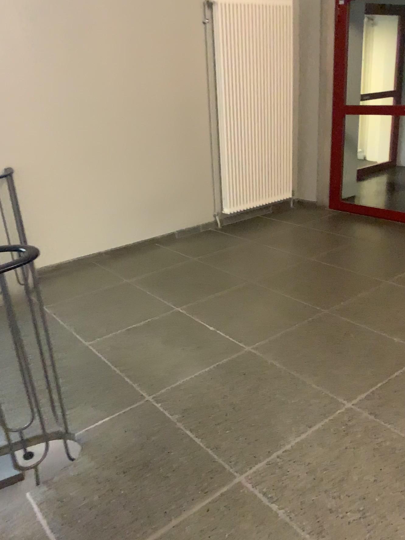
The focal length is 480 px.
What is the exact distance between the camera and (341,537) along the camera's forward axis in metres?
1.62

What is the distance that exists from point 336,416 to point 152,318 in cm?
144

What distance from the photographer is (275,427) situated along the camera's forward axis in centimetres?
214

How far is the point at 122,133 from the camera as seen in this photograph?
14.0 feet

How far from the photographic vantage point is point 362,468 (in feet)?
6.16

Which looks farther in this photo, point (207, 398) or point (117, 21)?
point (117, 21)

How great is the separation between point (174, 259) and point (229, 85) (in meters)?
1.82

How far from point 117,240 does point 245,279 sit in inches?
55.8

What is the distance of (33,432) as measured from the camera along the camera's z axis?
228 cm

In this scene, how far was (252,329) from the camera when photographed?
9.78 ft

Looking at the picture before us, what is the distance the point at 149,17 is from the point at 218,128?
118 cm

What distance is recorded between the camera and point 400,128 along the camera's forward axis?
471 cm

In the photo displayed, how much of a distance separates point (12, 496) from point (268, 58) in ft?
14.5

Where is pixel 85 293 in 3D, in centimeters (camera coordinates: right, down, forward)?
(-89, 18, 368)

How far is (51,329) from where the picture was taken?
10.3 feet

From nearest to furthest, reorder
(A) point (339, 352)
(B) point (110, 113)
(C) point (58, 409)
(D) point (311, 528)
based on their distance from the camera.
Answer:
(D) point (311, 528)
(C) point (58, 409)
(A) point (339, 352)
(B) point (110, 113)

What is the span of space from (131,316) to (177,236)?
1.73 meters

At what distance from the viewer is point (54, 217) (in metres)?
4.08

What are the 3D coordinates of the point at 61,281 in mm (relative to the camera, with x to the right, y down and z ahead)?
(-1154, 97, 3946)

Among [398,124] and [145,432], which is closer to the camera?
[145,432]

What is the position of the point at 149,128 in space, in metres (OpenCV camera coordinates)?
(-0.48, -1.29, 4.42)

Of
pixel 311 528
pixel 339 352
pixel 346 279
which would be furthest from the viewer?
pixel 346 279

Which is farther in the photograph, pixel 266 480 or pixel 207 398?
pixel 207 398
